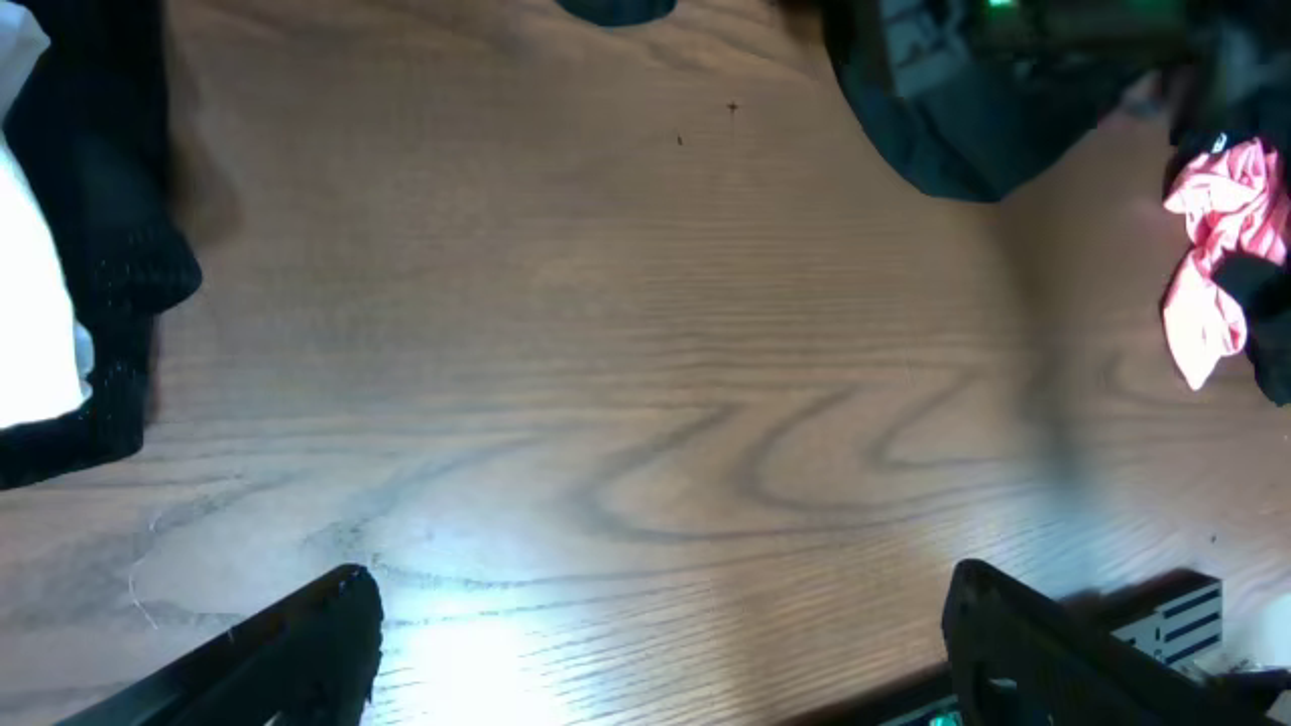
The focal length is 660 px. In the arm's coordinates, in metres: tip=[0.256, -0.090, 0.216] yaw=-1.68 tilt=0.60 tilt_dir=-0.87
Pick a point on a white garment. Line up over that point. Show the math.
White garment: pixel (43, 394)
Spot straight below the gripper: (436, 418)
Offset right in the picture ≈ -0.116 m
Offset up in the picture ≈ 0.019 m
Picture right, in the arm's axes = (cos(yaw), sin(yaw)) = (cos(-1.68), sin(-1.68)) = (-0.109, -0.994)
Picture up, in the arm's axes = (-sin(yaw), cos(yaw)) = (0.994, -0.109)
Move = offset right × picture right + offset up × picture up = -0.116 × (-0.109, -0.994) + 0.019 × (0.994, -0.109) = (0.032, 0.113) m
Target = tip + move = (0.256, -0.090) + (0.032, 0.113) = (0.288, 0.023) m
Distance to move = √(0.032² + 0.113²) = 0.117 m
Lined up already (within 0.02 m)? 0.117 ≥ 0.02, so no
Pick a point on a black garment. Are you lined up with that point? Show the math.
Black garment: pixel (87, 113)
Spot straight below the gripper: (436, 418)
Offset right in the picture ≈ -0.108 m
Offset up in the picture ≈ 0.102 m
Picture right, in the arm's axes = (cos(yaw), sin(yaw)) = (cos(-1.68), sin(-1.68)) = (-0.109, -0.994)
Picture up, in the arm's axes = (-sin(yaw), cos(yaw)) = (0.994, -0.109)
Move = offset right × picture right + offset up × picture up = -0.108 × (-0.109, -0.994) + 0.102 × (0.994, -0.109) = (0.113, 0.096) m
Target = tip + move = (0.256, -0.090) + (0.113, 0.096) = (0.369, 0.006) m
Distance to move = √(0.113² + 0.096²) = 0.148 m
Lined up (within 0.02 m)? 0.148 ≥ 0.02, so no
